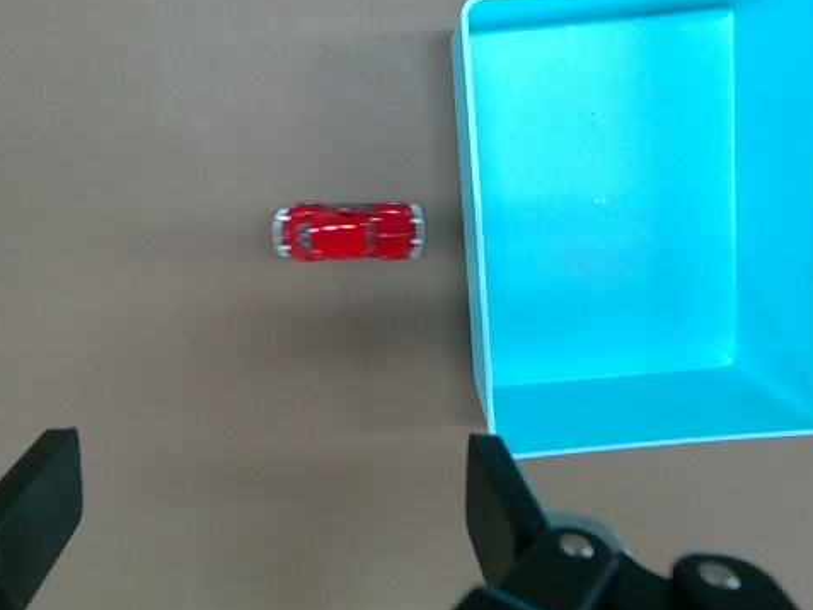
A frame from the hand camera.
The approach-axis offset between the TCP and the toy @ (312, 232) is 13.9 in.
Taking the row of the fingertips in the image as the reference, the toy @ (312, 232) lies above it.
